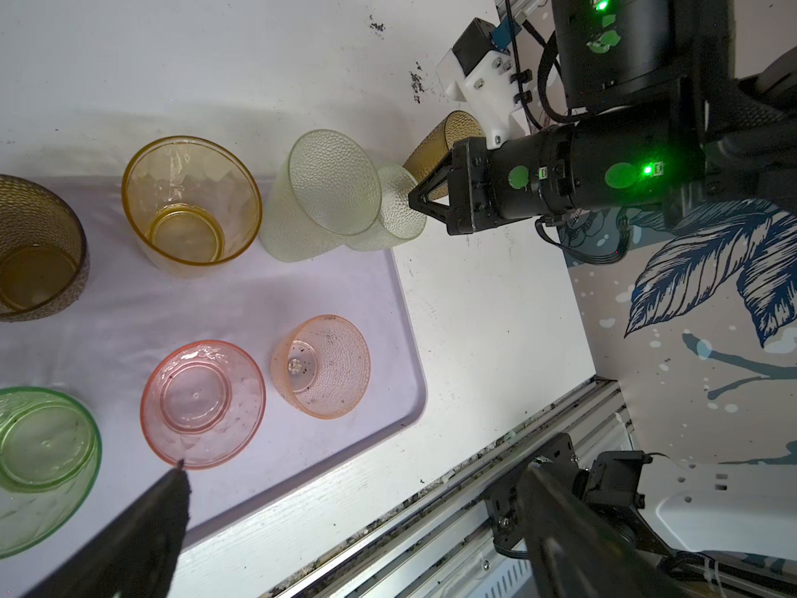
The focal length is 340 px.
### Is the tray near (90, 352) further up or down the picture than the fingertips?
up

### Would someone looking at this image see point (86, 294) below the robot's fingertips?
no

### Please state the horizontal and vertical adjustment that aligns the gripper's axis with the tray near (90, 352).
7.6 inches to the left, then 2.4 inches down

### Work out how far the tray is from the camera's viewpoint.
9.8 inches

